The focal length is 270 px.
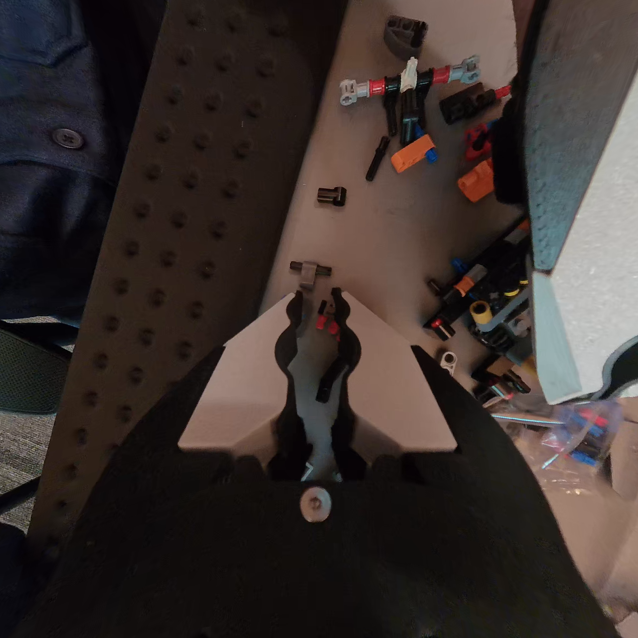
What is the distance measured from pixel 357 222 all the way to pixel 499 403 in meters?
0.125

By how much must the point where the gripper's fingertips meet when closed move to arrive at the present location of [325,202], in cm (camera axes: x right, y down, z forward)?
(0.3, -5.2, 0.2)

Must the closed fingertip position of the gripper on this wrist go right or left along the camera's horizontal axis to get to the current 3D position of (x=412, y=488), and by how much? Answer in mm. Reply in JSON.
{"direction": "right", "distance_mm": 18}

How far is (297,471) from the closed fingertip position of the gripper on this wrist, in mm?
103

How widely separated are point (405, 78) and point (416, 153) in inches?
1.38

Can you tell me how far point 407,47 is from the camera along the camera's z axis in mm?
145

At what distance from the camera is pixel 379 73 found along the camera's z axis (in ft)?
0.507

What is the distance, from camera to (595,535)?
0.138 m

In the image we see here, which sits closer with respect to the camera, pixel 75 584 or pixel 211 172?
pixel 75 584

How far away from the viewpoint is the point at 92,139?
0.542 ft

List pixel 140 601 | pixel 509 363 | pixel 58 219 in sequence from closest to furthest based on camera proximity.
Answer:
pixel 140 601 < pixel 509 363 < pixel 58 219

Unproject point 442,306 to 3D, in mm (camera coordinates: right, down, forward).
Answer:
(68, -7, 149)

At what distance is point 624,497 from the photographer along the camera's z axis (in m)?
0.133

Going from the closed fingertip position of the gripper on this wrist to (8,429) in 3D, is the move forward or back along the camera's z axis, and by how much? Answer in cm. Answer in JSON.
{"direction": "forward", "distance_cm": 87.2}

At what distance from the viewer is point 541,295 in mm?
69

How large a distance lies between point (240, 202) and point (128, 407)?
0.414 ft

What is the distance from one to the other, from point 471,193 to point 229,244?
133mm

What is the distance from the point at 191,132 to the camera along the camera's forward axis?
0.145 metres

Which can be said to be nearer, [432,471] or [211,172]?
[432,471]

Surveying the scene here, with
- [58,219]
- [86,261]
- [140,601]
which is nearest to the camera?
[140,601]

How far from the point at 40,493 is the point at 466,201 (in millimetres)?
294

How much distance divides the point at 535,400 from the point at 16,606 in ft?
0.959

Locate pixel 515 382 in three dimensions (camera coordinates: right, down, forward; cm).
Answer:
(10.2, 3.3, 13.8)

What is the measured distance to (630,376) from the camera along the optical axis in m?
0.075

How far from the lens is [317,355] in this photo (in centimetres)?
15.7

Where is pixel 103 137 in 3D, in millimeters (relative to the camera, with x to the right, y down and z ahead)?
(-135, -114, 168)

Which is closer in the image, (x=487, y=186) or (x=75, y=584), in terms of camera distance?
(x=75, y=584)
